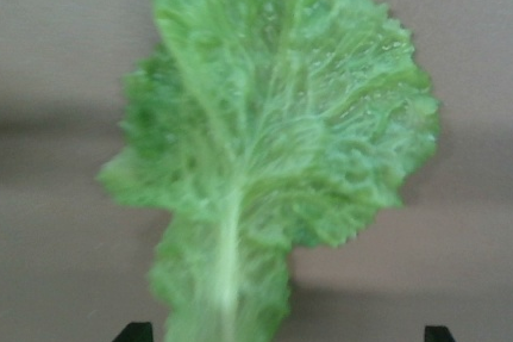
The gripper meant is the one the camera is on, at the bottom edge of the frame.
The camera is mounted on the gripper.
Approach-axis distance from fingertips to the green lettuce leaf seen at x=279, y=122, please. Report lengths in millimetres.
11 millimetres
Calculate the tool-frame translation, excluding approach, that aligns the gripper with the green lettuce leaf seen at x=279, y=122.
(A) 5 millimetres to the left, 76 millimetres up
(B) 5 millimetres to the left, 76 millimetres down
A
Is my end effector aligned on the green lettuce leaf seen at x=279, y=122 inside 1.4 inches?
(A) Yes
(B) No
B
